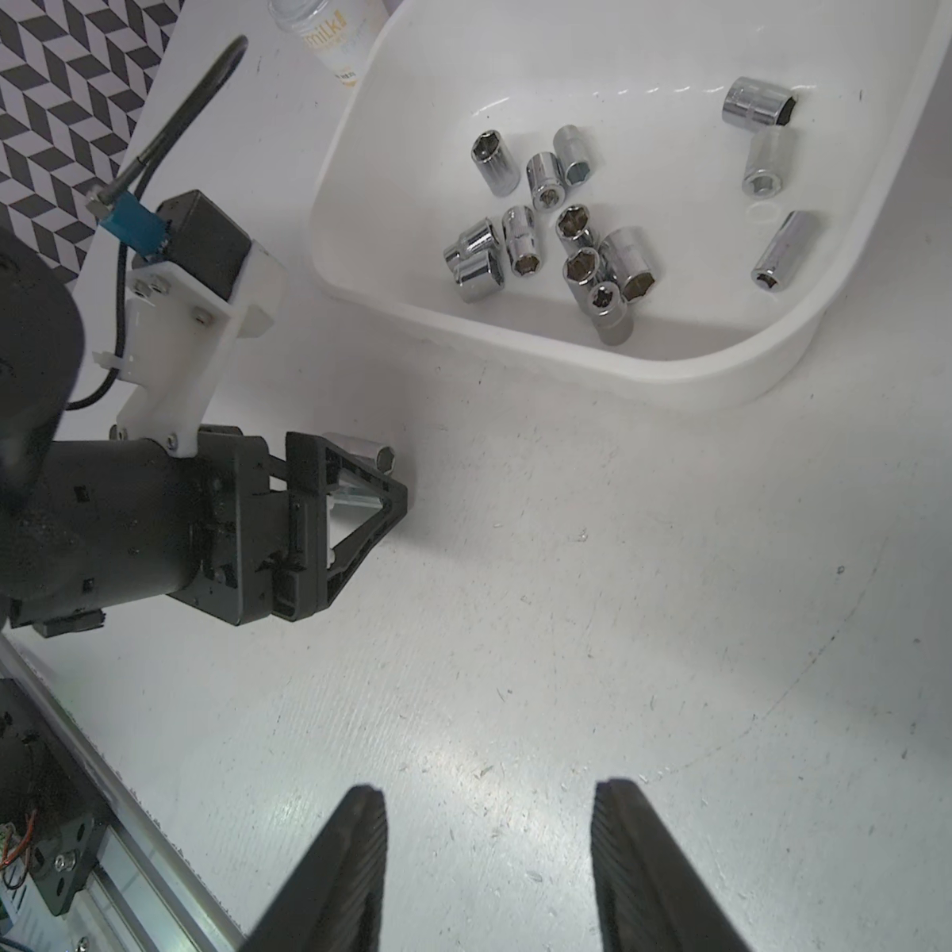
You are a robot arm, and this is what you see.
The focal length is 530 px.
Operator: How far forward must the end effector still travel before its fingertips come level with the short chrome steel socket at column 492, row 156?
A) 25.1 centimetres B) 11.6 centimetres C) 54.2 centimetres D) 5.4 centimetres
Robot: A
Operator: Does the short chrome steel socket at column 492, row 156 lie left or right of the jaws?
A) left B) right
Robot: B
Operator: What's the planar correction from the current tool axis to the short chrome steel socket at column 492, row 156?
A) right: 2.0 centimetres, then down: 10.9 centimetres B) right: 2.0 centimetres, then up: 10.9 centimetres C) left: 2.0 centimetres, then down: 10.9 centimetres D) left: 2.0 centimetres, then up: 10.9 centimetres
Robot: B
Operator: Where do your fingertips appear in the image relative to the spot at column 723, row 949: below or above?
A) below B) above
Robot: B
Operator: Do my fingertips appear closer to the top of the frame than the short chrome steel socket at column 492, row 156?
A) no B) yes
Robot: A
